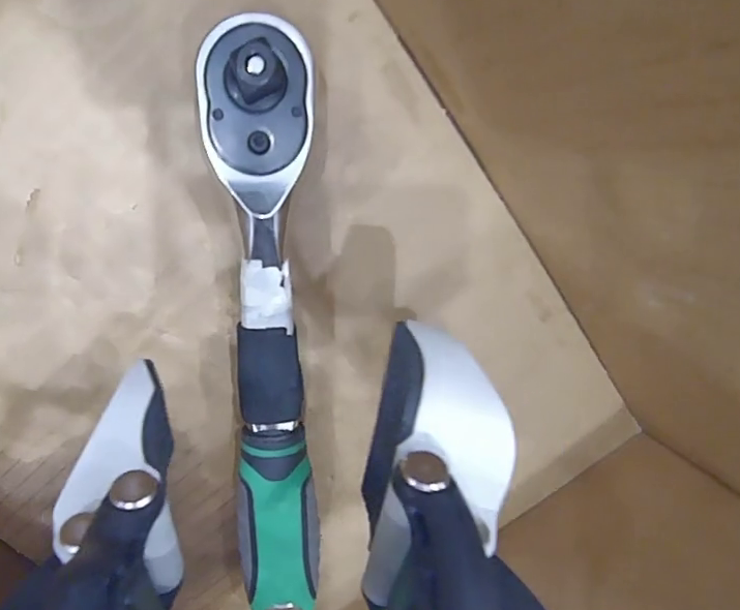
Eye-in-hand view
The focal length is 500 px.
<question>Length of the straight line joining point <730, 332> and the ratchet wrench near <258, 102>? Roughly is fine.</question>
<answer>12 cm</answer>
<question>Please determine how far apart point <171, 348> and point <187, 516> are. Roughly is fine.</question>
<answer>7 cm</answer>
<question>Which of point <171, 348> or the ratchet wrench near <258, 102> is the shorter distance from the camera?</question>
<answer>the ratchet wrench near <258, 102></answer>
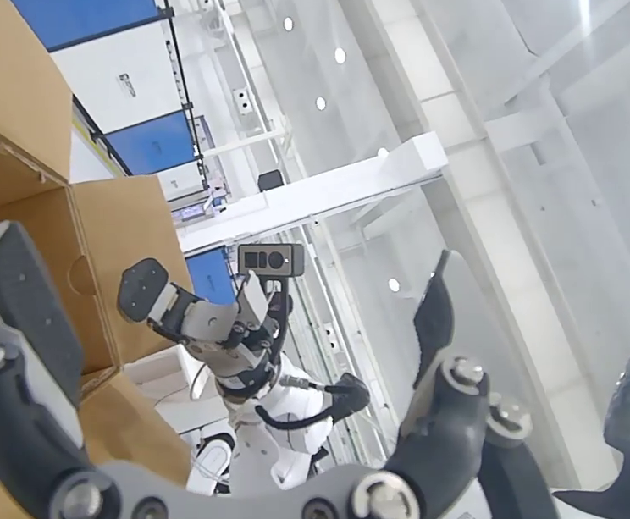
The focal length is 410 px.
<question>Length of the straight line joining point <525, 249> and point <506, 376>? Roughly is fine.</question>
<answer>533 cm</answer>
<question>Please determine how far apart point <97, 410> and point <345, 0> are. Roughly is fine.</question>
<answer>602 cm</answer>
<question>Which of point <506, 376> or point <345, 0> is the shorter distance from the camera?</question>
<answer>point <506, 376></answer>
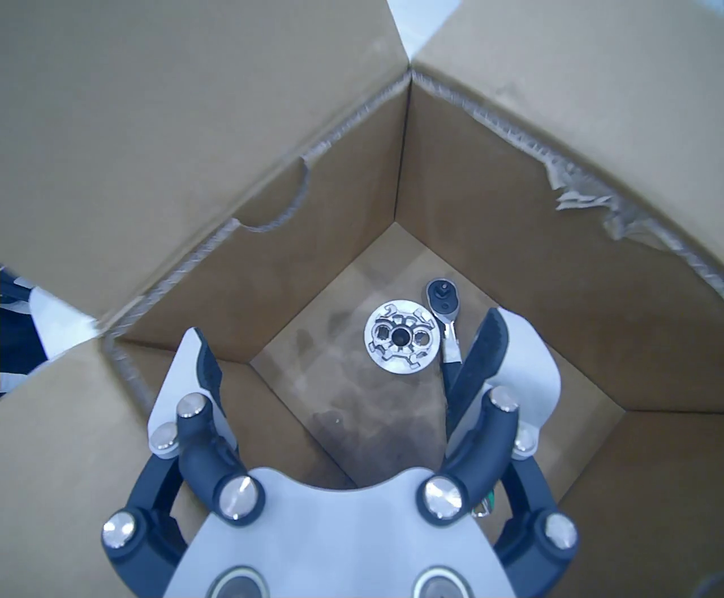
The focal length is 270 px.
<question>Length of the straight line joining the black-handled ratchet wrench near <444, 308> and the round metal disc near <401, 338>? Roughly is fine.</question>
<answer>6 cm</answer>
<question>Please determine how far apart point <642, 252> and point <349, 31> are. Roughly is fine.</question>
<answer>19 cm</answer>
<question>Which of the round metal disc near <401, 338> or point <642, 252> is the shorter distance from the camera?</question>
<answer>point <642, 252></answer>
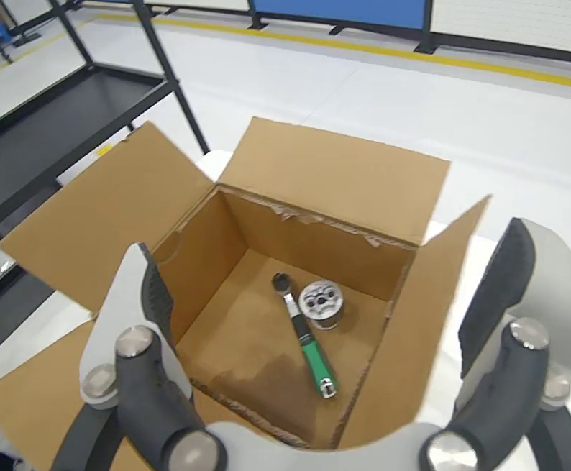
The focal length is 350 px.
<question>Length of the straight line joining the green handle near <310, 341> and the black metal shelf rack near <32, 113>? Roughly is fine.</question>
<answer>88 cm</answer>
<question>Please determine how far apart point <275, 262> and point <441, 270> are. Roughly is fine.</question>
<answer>35 cm</answer>
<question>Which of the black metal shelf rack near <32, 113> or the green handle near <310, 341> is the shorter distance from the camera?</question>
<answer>the green handle</answer>
